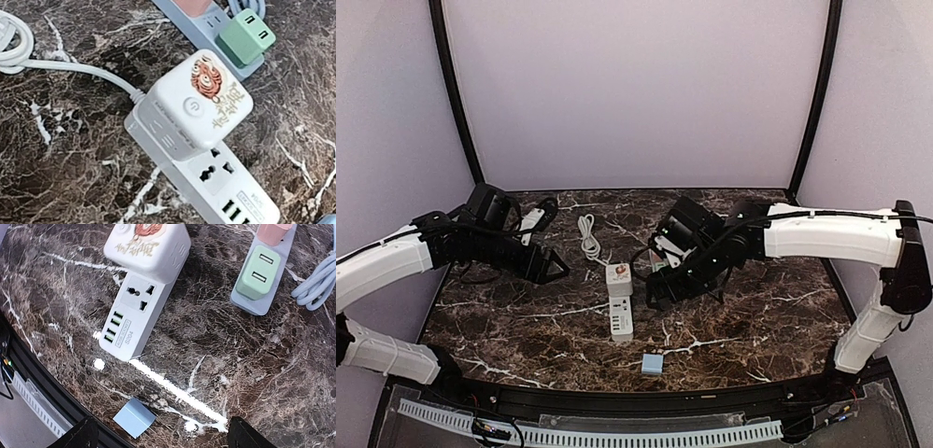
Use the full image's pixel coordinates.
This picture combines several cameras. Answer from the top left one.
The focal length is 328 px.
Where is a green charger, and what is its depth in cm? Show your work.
Pixel: (246, 38)
Opposite edges: (229, 20), (262, 58)
Apparent span = sqrt((262 - 229)^2 + (58 - 20)^2) = 50 px
Real span ≈ 4.5 cm
Depth = focal length * real span / apparent span = 328 * 4.5 / 50 = 29.5 cm
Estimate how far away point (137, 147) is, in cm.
28.5
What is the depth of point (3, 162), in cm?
24.5
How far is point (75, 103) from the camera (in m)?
0.278
